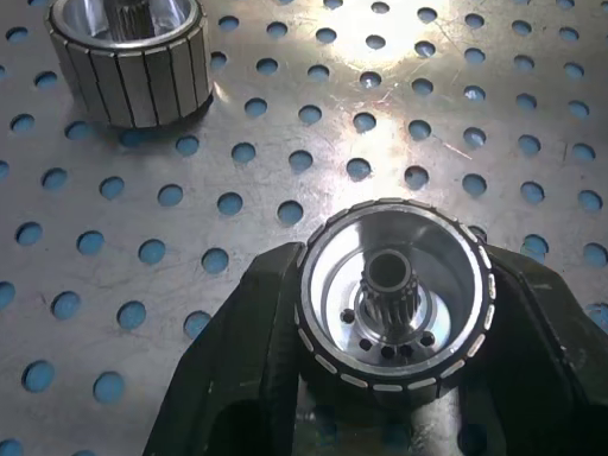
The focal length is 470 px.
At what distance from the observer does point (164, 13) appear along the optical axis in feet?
0.39

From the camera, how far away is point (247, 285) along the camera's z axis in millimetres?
92

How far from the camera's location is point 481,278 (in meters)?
0.09

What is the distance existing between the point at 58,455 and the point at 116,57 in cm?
8.2

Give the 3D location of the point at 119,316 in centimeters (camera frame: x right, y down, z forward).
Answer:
(-4.0, 1.9, 10.5)

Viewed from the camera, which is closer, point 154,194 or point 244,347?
point 244,347

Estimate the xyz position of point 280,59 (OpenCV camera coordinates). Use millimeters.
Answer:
(-7, -49, 136)

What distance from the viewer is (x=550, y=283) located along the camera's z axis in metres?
0.08

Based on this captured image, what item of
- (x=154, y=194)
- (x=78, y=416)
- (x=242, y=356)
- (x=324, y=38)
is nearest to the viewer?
(x=242, y=356)

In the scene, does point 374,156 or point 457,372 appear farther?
point 374,156

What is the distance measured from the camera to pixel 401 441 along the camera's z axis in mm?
91

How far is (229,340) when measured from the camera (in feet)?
0.25

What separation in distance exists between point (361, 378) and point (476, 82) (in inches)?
3.68

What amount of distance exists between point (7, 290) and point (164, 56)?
0.06 metres

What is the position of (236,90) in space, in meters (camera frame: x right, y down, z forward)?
(-0.019, -0.038, 0.132)

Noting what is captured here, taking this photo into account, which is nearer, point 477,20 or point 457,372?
point 457,372

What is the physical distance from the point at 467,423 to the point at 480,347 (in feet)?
0.06

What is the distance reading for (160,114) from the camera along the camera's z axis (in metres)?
0.12

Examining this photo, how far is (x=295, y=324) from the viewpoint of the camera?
9.0cm

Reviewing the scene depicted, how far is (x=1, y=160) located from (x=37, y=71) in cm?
3.0

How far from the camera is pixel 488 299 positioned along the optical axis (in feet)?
0.28

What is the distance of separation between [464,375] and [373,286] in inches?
1.14

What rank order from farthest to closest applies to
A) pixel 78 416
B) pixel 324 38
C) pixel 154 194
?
pixel 324 38 > pixel 154 194 > pixel 78 416
